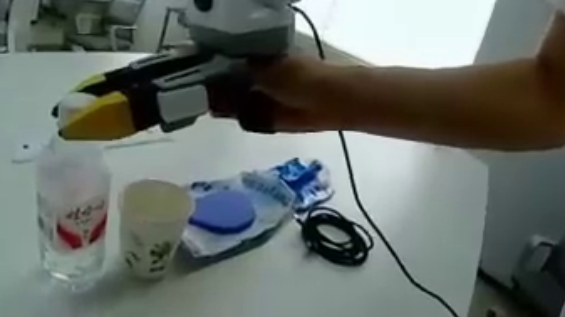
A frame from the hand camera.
Prompt: To reach the paper cup at pixel <156, 208>, which way would the bottle at pixel <71, 166> need to slide across the image, right or left?
Response: right

Prompt: Is the paper cup at pixel <156, 208> narrow enough to fit in a gripper that opens to 10 centimeters? Return a boolean.
Response: True

